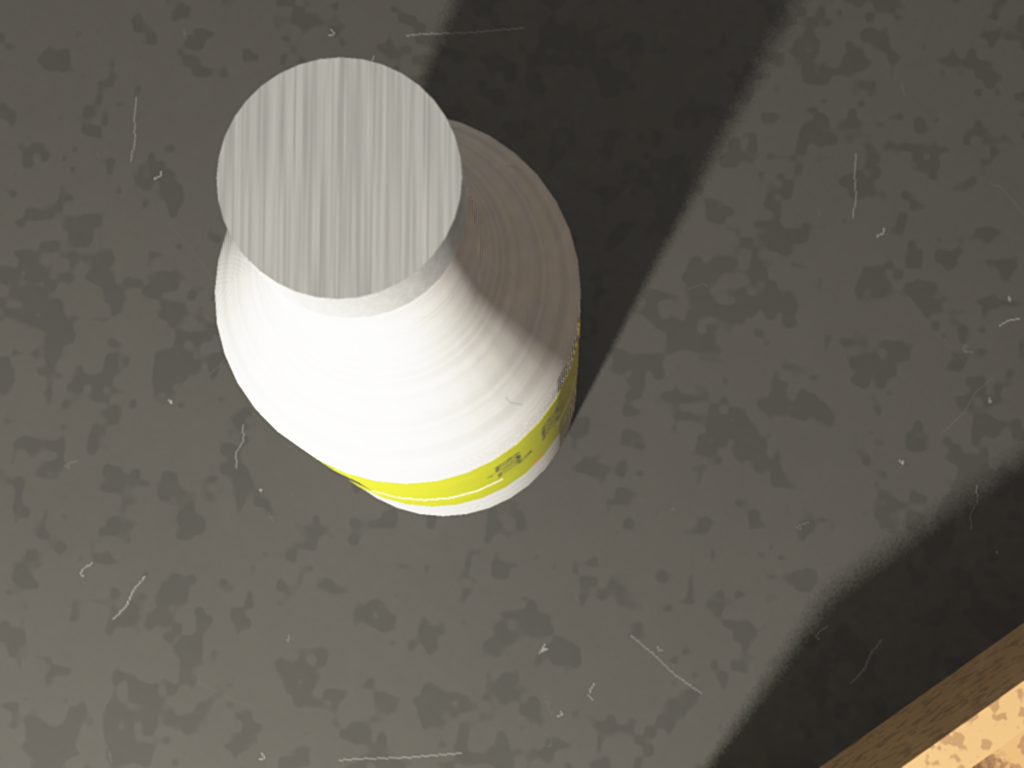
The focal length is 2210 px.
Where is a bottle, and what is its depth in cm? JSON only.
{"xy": [395, 288], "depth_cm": 27.0}
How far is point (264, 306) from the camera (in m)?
0.331
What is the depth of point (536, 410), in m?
0.360
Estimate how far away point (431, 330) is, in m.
0.312
